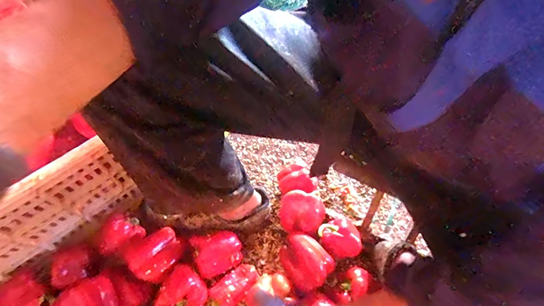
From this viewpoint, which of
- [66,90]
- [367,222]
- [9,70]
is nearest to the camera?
[9,70]

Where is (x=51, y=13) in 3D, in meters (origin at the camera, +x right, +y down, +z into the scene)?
(-0.135, -0.085, 0.202)

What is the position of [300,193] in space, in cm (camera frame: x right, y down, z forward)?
(5.8, 8.4, 68.4)

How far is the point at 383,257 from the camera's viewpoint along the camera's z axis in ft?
2.03

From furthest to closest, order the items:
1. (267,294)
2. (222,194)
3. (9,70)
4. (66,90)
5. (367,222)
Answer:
(367,222) > (267,294) > (222,194) > (66,90) > (9,70)

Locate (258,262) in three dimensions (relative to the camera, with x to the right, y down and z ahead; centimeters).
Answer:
(-2.8, 22.6, 68.2)

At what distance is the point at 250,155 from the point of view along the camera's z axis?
783 mm

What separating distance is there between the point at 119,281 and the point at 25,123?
47.1 cm

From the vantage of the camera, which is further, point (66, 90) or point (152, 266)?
point (152, 266)

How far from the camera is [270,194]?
74.4cm

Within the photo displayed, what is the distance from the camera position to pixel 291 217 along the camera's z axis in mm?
662

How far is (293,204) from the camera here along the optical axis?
2.201 ft

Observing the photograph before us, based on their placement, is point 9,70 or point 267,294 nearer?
point 9,70

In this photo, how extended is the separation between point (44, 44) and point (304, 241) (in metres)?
0.55

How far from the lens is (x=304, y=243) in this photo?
2.116 feet

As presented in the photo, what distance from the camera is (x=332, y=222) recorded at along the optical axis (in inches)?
27.36

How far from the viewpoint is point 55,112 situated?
0.676ft

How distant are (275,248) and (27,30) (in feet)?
1.94

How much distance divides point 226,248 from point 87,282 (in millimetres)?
237

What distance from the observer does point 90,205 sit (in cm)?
60.4

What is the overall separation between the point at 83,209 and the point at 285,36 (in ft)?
1.58

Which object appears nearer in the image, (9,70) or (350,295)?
(9,70)
